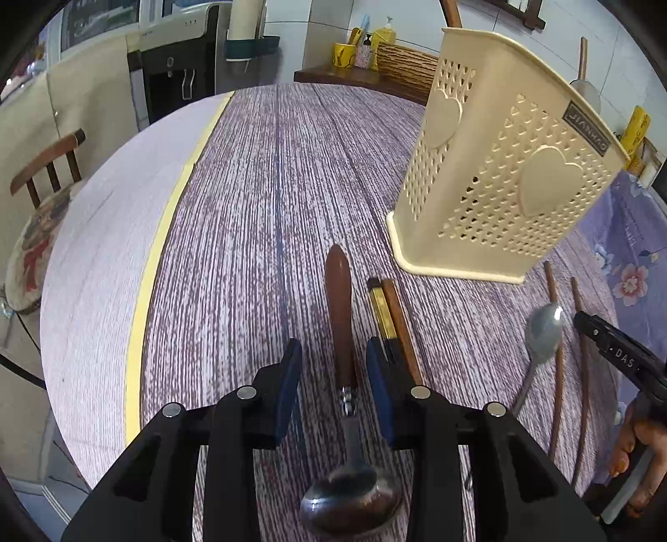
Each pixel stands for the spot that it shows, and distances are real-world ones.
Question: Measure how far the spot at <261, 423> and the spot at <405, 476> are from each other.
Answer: about 0.09 metres

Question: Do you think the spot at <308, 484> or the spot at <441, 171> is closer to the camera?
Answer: the spot at <308, 484>

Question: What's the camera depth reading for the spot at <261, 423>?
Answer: about 0.07 metres

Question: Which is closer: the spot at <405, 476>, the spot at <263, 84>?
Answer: the spot at <405, 476>

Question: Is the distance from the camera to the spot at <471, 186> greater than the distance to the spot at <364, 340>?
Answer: no

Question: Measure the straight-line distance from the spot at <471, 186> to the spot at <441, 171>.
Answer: about 0.02 metres

